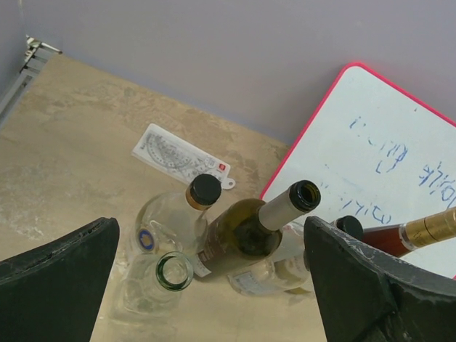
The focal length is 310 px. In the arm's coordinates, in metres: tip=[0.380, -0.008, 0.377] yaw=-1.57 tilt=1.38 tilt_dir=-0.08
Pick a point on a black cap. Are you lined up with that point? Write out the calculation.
Black cap: at (205, 186)
Where the gripper would land, going straight down: (161, 270)
Error right in the image: about 0.032 m
Error up in the image: about 0.078 m
Image right, in the arm's axes = (cos(yaw), sin(yaw)) = (cos(-1.57), sin(-1.57)) = (0.001, -1.000)
Image up, in the arm's axes = (-sin(yaw), cos(yaw)) = (1.000, 0.001)
Move = error right * image right + error up * image up = 0.032 * (0.001, -1.000) + 0.078 * (1.000, 0.001) = (0.078, -0.032) m
Target = tip + move = (0.380, -0.008) + (0.078, -0.032) = (0.458, -0.040) m
Distance to move = sqrt(0.078^2 + (-0.032)^2) = 0.084 m
Lined up (within 0.02 m)? 0.084 >= 0.02, so no
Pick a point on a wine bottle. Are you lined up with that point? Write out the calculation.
Wine bottle: at (243, 233)
Where the gripper would land, going straight down: (161, 270)
Error right in the image: about 0.099 m
Error up in the image: about 0.062 m
Image right, in the arm's axes = (cos(yaw), sin(yaw)) = (cos(-1.57), sin(-1.57)) = (0.001, -1.000)
Image up, in the arm's axes = (-sin(yaw), cos(yaw)) = (1.000, 0.001)
Move = error right * image right + error up * image up = 0.099 * (0.001, -1.000) + 0.062 * (1.000, 0.001) = (0.062, -0.099) m
Target = tip + move = (0.380, -0.008) + (0.062, -0.099) = (0.442, -0.107) m
Distance to move = sqrt(0.062^2 + (-0.099)^2) = 0.117 m
Lined up (within 0.02 m)? 0.117 >= 0.02, so no
